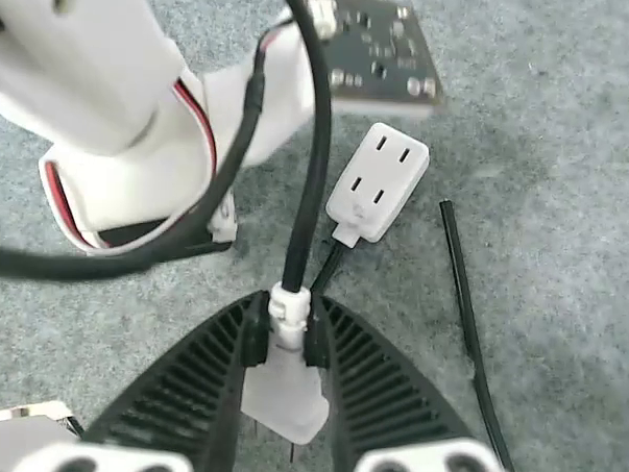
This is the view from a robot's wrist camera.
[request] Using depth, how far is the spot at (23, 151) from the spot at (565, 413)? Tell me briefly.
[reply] Best guess: 32.0 cm.
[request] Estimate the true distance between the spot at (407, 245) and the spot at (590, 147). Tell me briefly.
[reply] Just about 9.9 cm.
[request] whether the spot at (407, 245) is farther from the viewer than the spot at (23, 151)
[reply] No
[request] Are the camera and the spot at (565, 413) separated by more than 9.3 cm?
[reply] Yes
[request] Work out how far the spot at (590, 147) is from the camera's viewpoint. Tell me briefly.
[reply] 23.2 cm from the camera.
